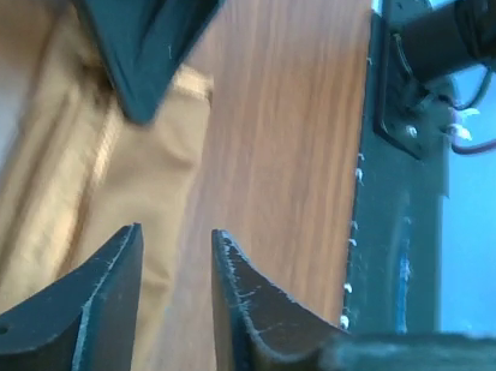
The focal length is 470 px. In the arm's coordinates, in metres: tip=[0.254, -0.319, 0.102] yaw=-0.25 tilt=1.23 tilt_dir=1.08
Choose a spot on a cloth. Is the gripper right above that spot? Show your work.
Cloth: at (88, 174)
Going straight down, the gripper lands at: (75, 262)
Gap right in the picture ≈ 0.002 m
Gap up in the picture ≈ 0.043 m
Picture right, in the arm's axes = (cos(yaw), sin(yaw)) = (cos(-0.25), sin(-0.25)) = (0.969, -0.247)
Picture up, in the arm's axes = (-sin(yaw), cos(yaw)) = (0.247, 0.969)
Move = gap right * picture right + gap up * picture up = 0.002 * (0.969, -0.247) + 0.043 * (0.247, 0.969) = (0.013, 0.041) m
Target = tip + move = (0.254, -0.319) + (0.013, 0.041) = (0.267, -0.278) m
Length of the move = sqrt(0.013^2 + 0.041^2) = 0.043 m
Lined up (within 0.02 m)? 0.043 >= 0.02, so no
